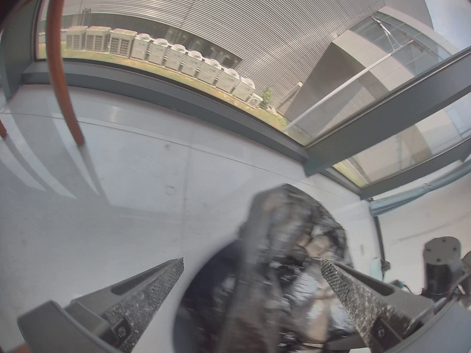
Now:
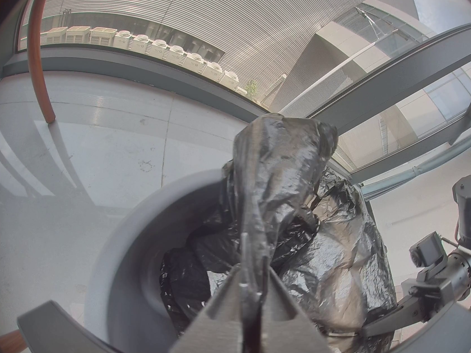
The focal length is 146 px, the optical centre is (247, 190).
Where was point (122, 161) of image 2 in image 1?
[150, 185]
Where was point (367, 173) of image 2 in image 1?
[378, 188]
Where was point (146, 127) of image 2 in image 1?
[170, 153]
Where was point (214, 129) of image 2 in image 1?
[231, 153]
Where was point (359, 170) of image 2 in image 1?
[370, 185]
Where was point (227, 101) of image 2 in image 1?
[243, 125]
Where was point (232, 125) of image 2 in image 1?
[248, 146]
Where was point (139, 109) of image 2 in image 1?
[164, 135]
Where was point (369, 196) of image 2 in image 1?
[378, 211]
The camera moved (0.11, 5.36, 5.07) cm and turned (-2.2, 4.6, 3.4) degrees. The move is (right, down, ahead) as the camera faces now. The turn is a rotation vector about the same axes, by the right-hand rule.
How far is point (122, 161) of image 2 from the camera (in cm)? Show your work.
Same point in image 1: (150, 185)
Lens distortion: too large to triangulate
Depth ≈ 24.9 cm
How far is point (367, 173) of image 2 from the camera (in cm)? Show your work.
Same point in image 1: (378, 188)
Lens distortion: too large to triangulate
Depth ≈ 158.0 cm
